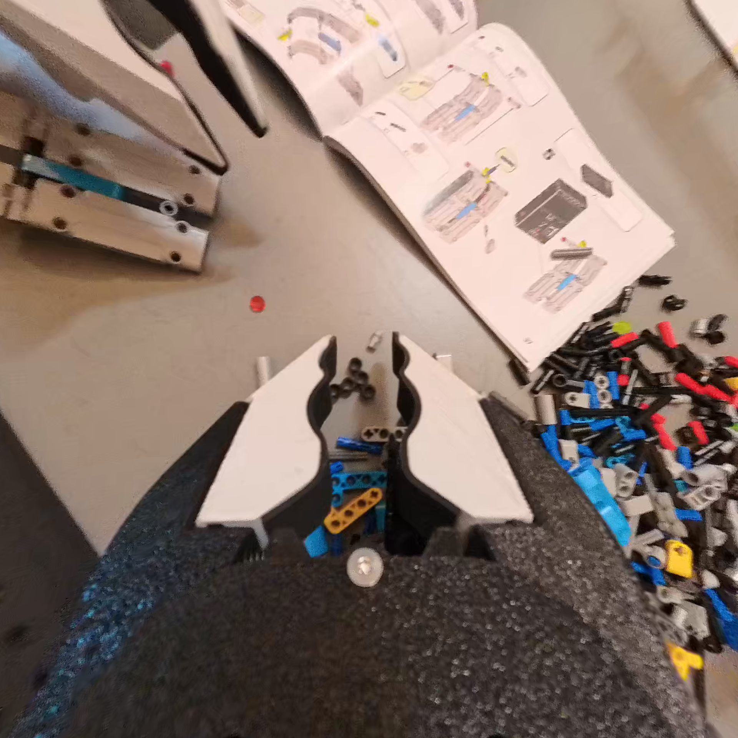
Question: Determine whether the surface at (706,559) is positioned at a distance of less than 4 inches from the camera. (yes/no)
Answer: No

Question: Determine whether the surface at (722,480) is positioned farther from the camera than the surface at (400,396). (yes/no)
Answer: Yes

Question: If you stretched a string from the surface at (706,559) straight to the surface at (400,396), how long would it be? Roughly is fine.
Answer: About 7 inches

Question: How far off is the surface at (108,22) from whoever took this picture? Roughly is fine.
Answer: About 4 inches

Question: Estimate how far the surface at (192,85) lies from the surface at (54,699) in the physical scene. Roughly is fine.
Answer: About 11 inches

